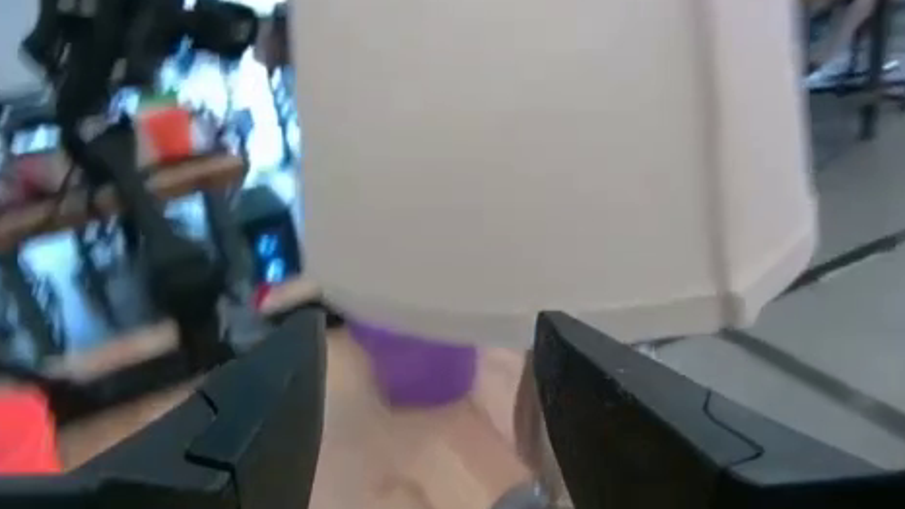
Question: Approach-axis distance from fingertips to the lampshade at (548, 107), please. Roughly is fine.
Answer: Approximately 11 cm.

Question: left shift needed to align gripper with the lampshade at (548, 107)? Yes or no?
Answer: No

